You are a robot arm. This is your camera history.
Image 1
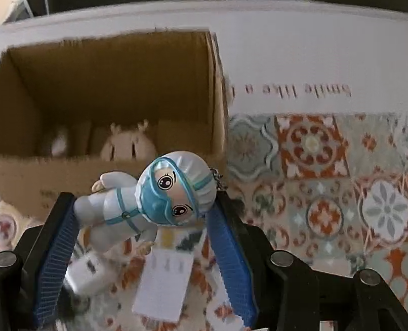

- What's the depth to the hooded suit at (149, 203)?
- The depth is 10 centimetres.
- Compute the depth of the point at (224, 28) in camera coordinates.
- It's 52 centimetres away.
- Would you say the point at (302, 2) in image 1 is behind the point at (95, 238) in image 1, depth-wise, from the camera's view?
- Yes
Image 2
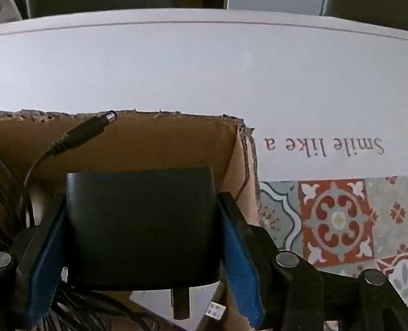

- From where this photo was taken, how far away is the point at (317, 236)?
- Maybe 33 centimetres.
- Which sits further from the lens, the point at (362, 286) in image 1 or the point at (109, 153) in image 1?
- I'd go with the point at (109, 153) in image 1.
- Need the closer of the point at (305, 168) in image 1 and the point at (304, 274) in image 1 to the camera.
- It's the point at (304, 274) in image 1.
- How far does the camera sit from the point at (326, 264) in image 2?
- Looks like 31 centimetres.
